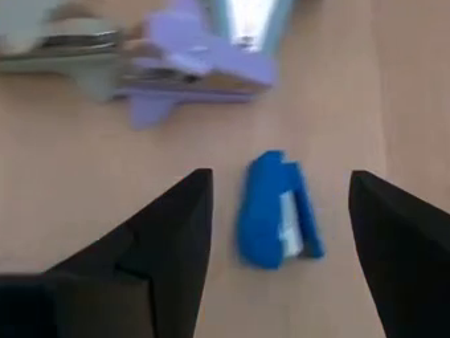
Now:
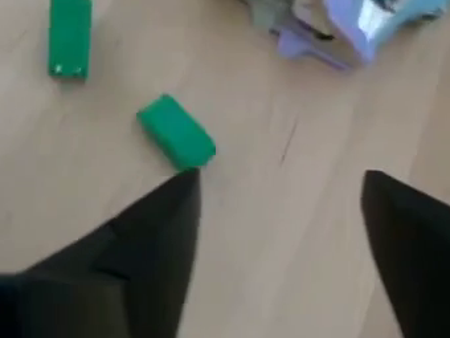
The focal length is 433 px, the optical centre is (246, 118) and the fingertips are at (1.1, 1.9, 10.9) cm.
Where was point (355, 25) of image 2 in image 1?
[229, 41]
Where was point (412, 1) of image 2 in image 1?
out of view
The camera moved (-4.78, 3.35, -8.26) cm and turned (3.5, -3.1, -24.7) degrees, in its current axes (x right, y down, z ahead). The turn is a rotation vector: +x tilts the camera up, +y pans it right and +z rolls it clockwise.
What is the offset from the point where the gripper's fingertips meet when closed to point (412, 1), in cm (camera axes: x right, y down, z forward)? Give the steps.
Match in image 1: out of view, so can't triangulate
Estimated depth ≈ 25.4 cm
Right of the camera = (x - centre x) * depth / focal length = (412 - 246) * 25.4 / 433 = 9.7 cm
Down from the camera = (y - centre y) * depth / focal length = (1 - 118) * 25.4 / 433 = -6.9 cm
Offset = (right, down, depth) - fingertips = (9.7, -6.9, 25.4) - (1.1, 1.9, 10.9) = (8.6, -8.8, 14.5) cm
Would the fingertips close on that exact spot? no
